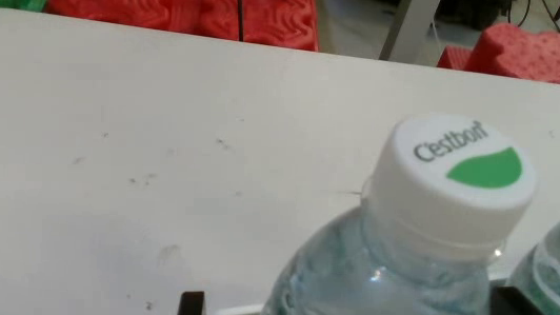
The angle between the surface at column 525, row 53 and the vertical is 90°.
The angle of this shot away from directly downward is 50°.
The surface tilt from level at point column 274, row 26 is 1°.
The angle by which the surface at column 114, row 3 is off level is 8°.
